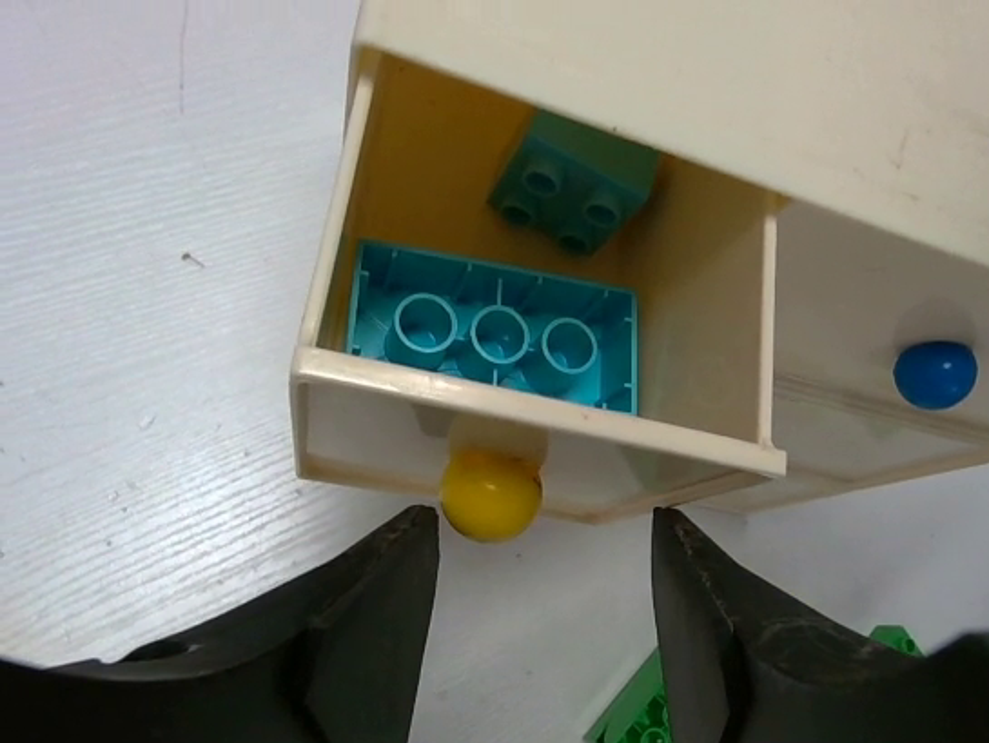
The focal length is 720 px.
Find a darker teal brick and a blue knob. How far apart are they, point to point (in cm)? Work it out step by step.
Darker teal brick: at (574, 180), depth ≈ 15.9 cm
Blue knob: at (935, 373), depth ≈ 17.6 cm
Offset in the image plane ≈ 9.9 cm
Depth offset = 17.6 − 15.9 = 1.7 cm
Total distance = √(offset in the image plane² + depth offset²) = √(9.9² + 1.7²) = 10.0 cm
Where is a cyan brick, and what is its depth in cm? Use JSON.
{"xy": [494, 333], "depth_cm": 15.5}
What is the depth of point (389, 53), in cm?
10.3
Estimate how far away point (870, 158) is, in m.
0.134
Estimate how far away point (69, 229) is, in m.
0.301
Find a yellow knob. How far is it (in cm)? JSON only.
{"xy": [490, 495], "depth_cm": 13.1}
